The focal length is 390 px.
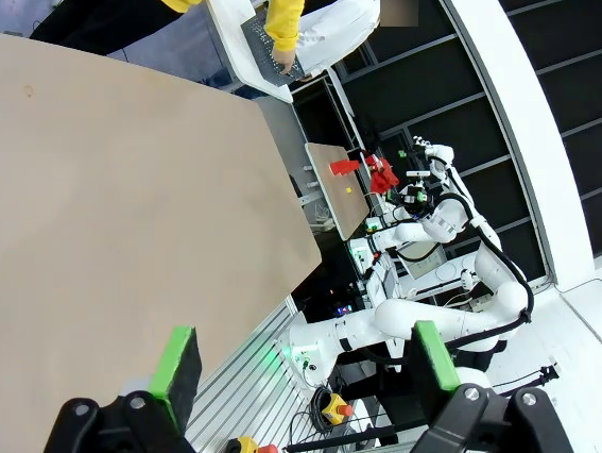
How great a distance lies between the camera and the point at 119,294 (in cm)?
48.1

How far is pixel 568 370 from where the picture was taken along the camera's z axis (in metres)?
2.247

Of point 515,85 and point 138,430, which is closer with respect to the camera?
point 138,430

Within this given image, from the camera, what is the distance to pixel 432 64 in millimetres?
3547

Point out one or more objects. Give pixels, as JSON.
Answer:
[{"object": "basket", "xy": [262, 43]}]

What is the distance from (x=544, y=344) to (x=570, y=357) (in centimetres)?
36.7

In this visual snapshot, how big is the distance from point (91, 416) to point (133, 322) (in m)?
0.447

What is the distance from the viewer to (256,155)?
43.04 inches

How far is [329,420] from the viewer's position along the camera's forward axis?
1115 mm

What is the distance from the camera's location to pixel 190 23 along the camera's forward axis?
2.712 meters

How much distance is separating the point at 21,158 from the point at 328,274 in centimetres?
185.8

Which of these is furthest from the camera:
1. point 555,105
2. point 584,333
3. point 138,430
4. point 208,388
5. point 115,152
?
point 555,105

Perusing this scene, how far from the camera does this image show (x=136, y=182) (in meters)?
0.592

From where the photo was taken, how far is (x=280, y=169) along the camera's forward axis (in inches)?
49.54

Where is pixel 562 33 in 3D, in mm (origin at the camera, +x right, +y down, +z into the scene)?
(2670, -1981, 2951)

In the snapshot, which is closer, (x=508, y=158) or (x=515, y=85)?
(x=515, y=85)

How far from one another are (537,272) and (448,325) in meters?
3.542

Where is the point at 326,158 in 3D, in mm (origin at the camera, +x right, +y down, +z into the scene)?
(157, -416, 2353)
